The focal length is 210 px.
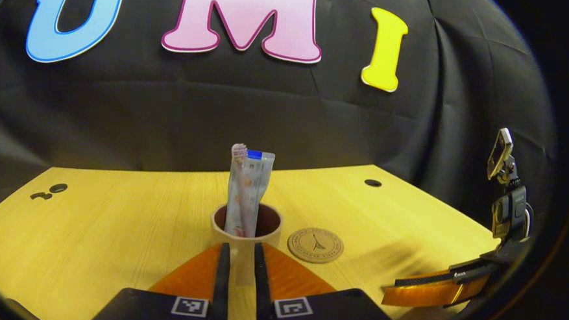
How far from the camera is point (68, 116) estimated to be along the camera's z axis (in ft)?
0.89

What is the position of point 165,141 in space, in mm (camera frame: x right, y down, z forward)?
(-266, -48, 410)

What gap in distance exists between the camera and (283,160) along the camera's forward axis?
546 millimetres

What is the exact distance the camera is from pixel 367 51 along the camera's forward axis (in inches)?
18.21

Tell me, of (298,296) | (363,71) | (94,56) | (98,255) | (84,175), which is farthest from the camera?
(363,71)

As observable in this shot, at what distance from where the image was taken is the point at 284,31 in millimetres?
373

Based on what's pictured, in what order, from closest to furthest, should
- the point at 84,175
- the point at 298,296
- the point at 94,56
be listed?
the point at 298,296, the point at 94,56, the point at 84,175

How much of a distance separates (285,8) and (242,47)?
153 mm

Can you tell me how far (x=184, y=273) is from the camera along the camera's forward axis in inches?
3.39

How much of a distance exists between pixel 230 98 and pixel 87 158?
408 millimetres

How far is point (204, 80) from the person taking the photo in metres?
0.37

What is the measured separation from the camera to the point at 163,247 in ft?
0.75

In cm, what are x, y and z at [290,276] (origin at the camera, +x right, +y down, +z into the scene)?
(0.7, 7.0, 9.5)

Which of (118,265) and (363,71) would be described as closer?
(118,265)

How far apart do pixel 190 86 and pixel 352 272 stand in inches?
18.38

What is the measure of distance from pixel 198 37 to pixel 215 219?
374 millimetres

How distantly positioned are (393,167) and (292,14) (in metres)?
0.66

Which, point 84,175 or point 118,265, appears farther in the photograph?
point 84,175

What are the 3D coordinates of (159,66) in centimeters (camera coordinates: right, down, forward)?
(-23.8, -21.3, 31.8)

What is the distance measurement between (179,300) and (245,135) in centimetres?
43.6

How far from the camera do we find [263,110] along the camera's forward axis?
45.3 centimetres

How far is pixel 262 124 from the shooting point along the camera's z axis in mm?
471

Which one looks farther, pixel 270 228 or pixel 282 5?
pixel 282 5
